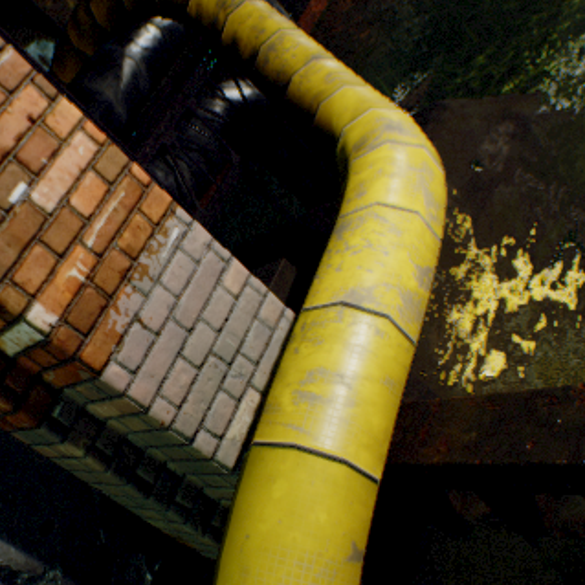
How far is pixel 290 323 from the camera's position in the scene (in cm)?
220

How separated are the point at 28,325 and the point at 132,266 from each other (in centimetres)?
39

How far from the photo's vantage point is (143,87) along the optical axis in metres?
5.63

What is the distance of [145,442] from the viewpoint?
1.95 metres

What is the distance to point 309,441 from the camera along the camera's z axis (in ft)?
5.44

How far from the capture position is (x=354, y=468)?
166 cm

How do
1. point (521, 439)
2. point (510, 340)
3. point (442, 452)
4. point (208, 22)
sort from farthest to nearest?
point (208, 22), point (510, 340), point (442, 452), point (521, 439)

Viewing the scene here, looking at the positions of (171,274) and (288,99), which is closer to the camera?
(171,274)

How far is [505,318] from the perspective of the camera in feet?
9.38

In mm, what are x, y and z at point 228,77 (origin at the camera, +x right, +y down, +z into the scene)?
(-658, -1953, 5815)

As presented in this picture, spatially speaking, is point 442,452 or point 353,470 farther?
point 442,452

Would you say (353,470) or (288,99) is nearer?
(353,470)

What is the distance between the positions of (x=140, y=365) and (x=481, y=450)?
39.4 inches

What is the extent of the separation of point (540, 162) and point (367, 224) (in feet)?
5.57

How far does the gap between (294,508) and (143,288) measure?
804 mm

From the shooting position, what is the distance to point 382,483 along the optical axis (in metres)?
2.18

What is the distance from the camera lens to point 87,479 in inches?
81.9

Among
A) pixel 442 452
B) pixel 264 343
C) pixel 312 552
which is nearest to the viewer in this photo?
pixel 312 552

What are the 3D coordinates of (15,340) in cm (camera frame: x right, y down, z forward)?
(-84, 14, 165)

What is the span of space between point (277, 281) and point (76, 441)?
4.72 feet

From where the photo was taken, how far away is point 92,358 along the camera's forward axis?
1629 millimetres

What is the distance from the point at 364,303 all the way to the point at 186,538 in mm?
1164

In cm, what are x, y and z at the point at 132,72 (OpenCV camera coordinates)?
(-149, -196, 550)
